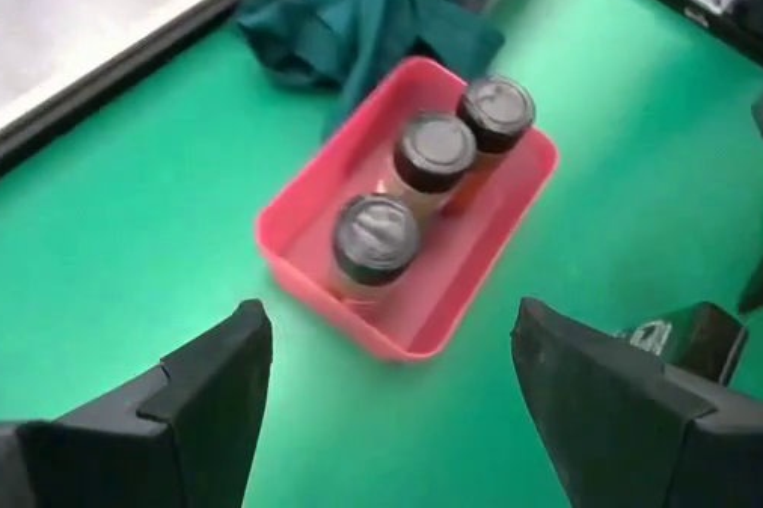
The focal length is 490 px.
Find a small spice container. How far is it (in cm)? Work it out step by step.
Pixel: (433, 159)
Edge pixels: (398, 139), (456, 183)
Span in pixels = sqrt((456 - 398)^2 + (183 - 139)^2) = 73 px
Physical span: about 4.0 cm
Distance from the camera = focal length * physical span / span in pixels = 490 * 4.0 / 73 = 26.8 cm
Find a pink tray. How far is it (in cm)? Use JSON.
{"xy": [406, 332], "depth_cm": 33.3}
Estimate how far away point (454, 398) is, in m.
0.32
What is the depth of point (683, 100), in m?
0.46
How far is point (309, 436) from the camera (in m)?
0.30
